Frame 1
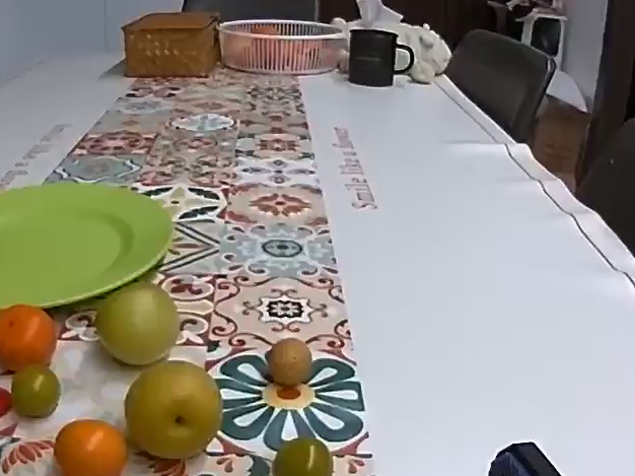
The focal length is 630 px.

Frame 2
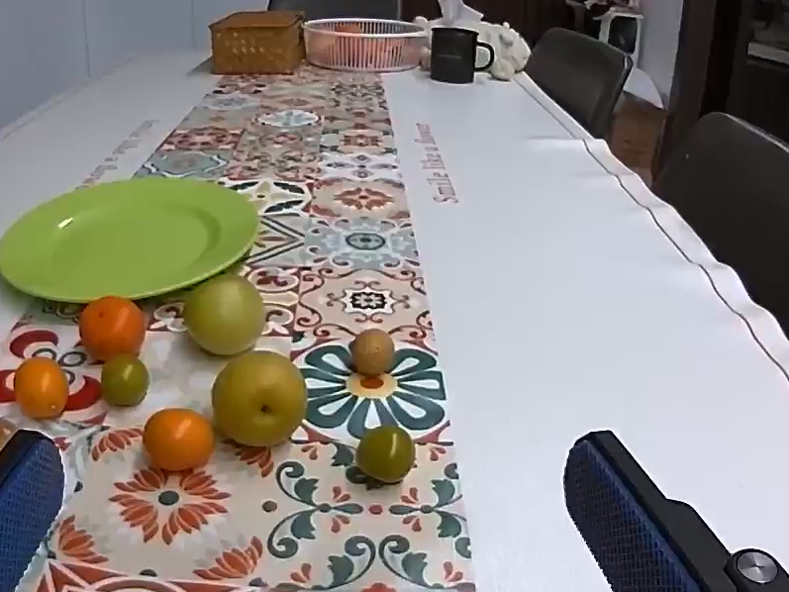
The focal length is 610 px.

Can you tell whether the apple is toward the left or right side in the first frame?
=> left
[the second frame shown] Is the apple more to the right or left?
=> left
